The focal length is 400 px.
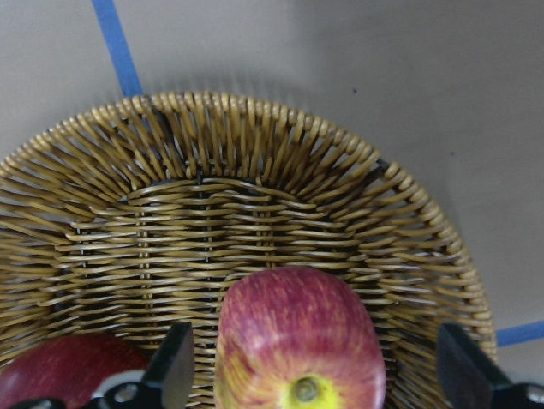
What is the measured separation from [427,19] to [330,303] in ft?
0.43

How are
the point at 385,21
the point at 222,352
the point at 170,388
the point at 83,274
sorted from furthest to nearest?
the point at 83,274 → the point at 385,21 → the point at 222,352 → the point at 170,388

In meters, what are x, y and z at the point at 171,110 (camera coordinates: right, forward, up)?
(-0.038, 0.149, 0.035)

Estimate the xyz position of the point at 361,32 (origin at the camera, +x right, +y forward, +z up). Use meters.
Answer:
(0.040, 0.180, 0.078)

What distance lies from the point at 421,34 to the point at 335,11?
0.04 meters

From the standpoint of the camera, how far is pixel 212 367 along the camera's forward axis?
0.20 meters

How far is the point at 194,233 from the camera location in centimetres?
19.1

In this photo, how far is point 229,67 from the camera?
0.18 m

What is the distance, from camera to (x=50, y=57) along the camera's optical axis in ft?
0.61

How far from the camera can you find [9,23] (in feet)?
0.60

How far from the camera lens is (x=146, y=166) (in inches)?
7.05

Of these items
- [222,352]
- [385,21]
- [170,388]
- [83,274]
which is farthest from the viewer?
[83,274]

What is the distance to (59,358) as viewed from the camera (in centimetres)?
16.1

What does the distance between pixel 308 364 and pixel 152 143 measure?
0.11m

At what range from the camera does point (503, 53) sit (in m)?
0.18

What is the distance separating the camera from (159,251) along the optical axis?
19.4 cm

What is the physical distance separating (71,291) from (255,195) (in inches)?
4.18

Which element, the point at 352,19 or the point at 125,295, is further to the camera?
the point at 125,295

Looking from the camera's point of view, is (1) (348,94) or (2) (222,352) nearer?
(2) (222,352)

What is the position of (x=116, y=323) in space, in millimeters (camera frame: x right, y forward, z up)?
(-79, 204, -61)

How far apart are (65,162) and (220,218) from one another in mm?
71

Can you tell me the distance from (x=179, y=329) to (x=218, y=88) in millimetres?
109

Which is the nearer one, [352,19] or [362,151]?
[362,151]
